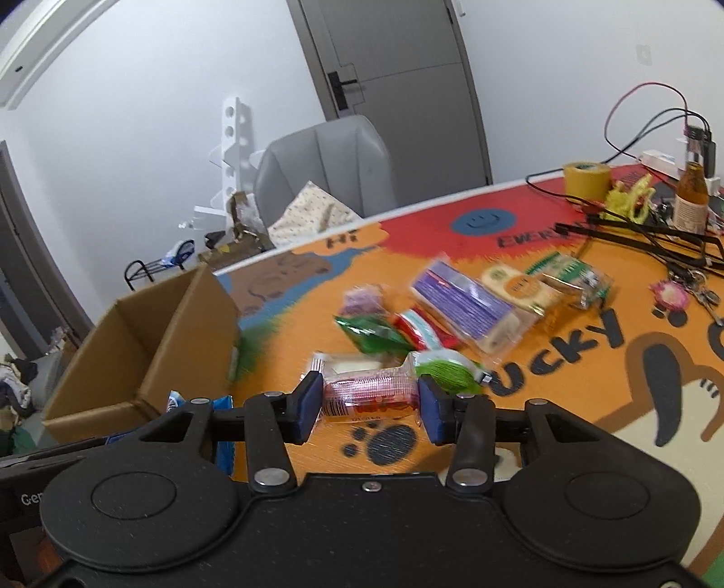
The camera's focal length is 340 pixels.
1. Depth order question: does the point at [464, 45] come after the point at [617, 182] going away from the camera? Yes or no?
yes
2. Tell me the distance from the camera to the point at [147, 245].
2.01m
3. whether the point at [392, 39] is farther from the viewer than the point at [485, 173]
Yes or no?
no
